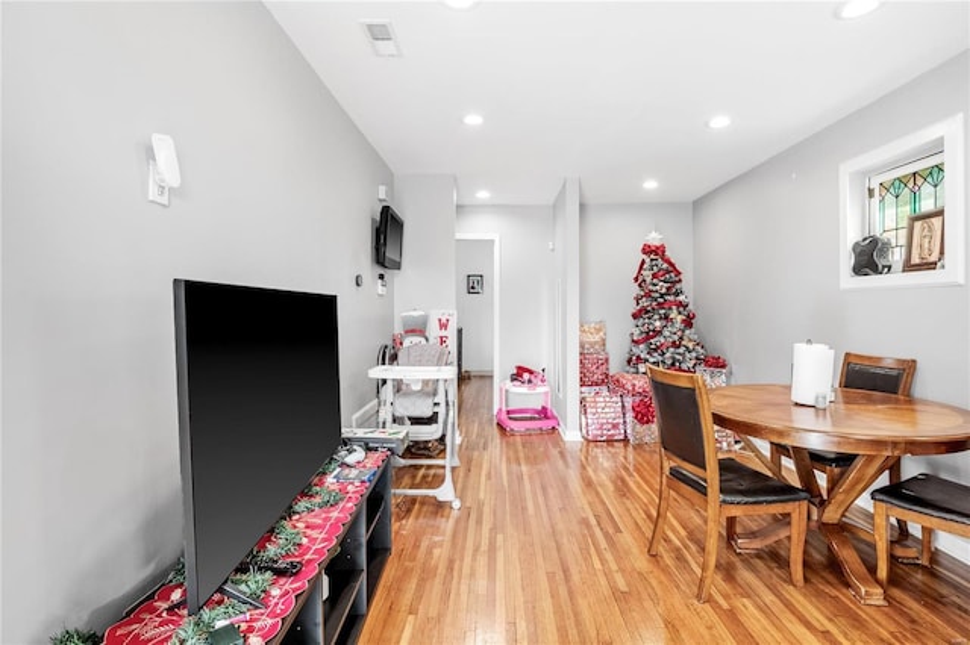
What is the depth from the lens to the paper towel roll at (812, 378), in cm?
233.6
